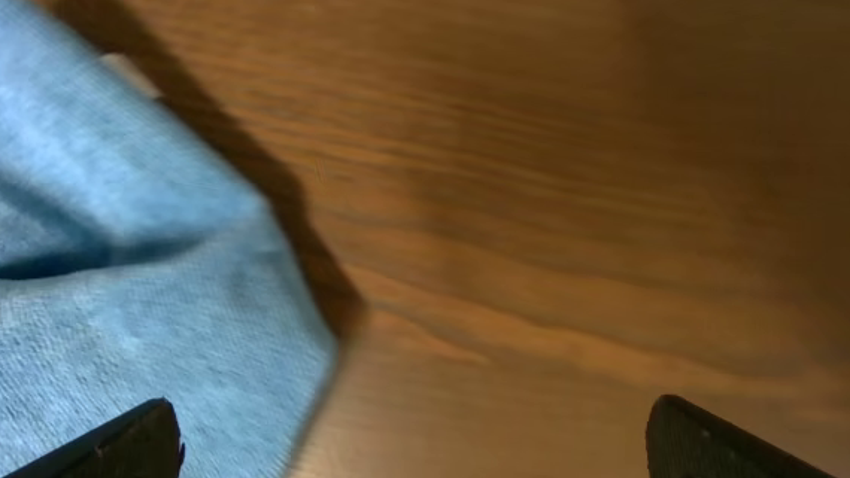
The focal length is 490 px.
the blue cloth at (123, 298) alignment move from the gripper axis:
left: 0.117 metres, then down: 0.026 metres
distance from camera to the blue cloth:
0.198 metres
